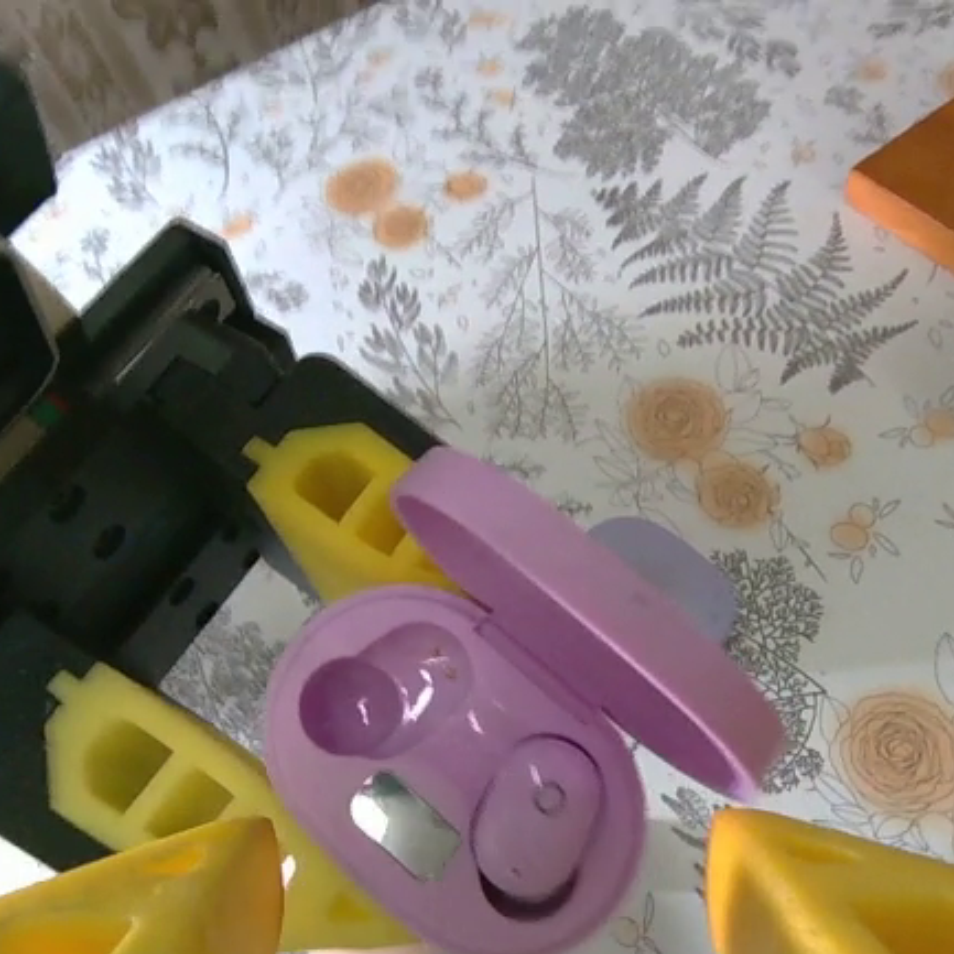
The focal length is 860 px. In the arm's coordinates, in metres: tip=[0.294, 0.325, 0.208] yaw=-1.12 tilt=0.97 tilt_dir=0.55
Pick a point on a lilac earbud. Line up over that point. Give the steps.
Lilac earbud: at (538, 809)
Spot straight below the gripper: (519, 882)
Error right in the image ≈ 0.003 m
Error up in the image ≈ 0.009 m
Image right, in the arm's axes = (cos(yaw), sin(yaw)) = (cos(-1.12), sin(-1.12)) = (0.436, -0.900)
Image up, in the arm's axes = (-sin(yaw), cos(yaw)) = (0.900, 0.436)
Move = error right · image right + error up · image up = 0.003 · (0.436, -0.900) + 0.009 · (0.900, 0.436) = (0.009, 0.001) m
Goal = tip + move = (0.294, 0.325) + (0.009, 0.001) = (0.303, 0.326) m
Distance to move = √(0.009² + 0.001²) = 0.009 m
Already lined up (within 0.02 m)? 0.009 < 0.02, so yes
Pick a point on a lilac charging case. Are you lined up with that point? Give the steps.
Lilac charging case: at (450, 754)
Spot straight below the gripper: (519, 882)
Error right in the image ≈ -0.010 m
Error up in the image ≈ 0.017 m
Image right, in the arm's axes = (cos(yaw), sin(yaw)) = (cos(-1.12), sin(-1.12)) = (0.436, -0.900)
Image up, in the arm's axes = (-sin(yaw), cos(yaw)) = (0.900, 0.436)
Move = error right · image right + error up · image up = -0.010 · (0.436, -0.900) + 0.017 · (0.900, 0.436) = (0.011, 0.016) m
Goal = tip + move = (0.294, 0.325) + (0.011, 0.016) = (0.305, 0.341) m
Distance to move = √(0.011² + 0.016²) = 0.019 m
Lined up (within 0.02 m)? 0.019 < 0.02, so yes
